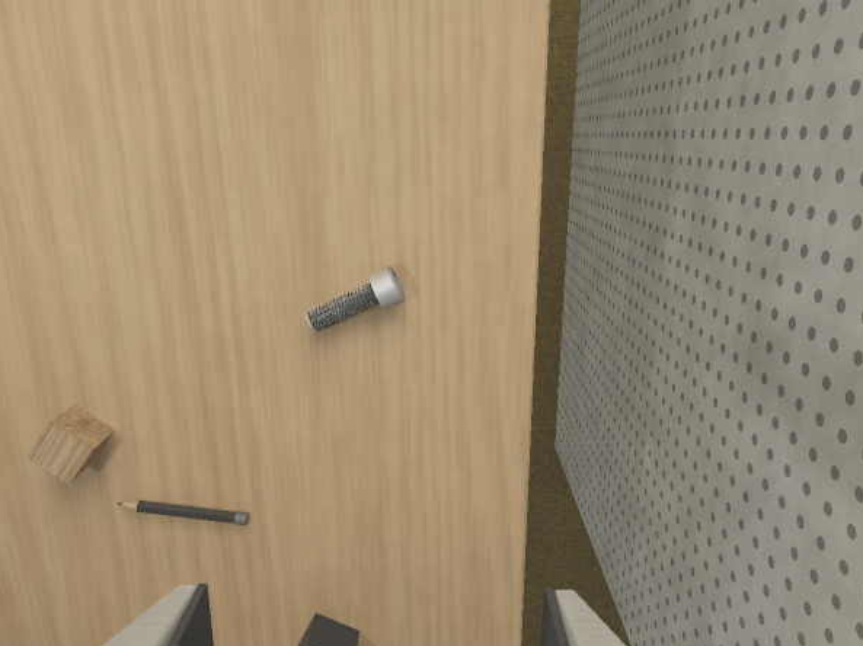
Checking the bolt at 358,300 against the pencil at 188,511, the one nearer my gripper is the bolt.
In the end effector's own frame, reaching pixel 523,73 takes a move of 0.069 meters right, 0.140 meters up and 0.299 meters forward.
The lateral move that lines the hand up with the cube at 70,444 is 0.223 meters left.
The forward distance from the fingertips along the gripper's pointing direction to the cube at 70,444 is 0.271 meters.
